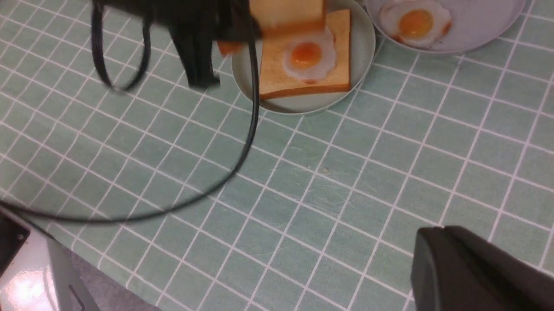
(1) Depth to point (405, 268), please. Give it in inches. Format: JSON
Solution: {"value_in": 16.1}
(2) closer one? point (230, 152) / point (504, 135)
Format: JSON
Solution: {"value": "point (504, 135)"}
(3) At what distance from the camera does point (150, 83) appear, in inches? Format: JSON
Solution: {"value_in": 23.1}
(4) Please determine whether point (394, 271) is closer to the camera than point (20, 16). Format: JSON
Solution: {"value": true}
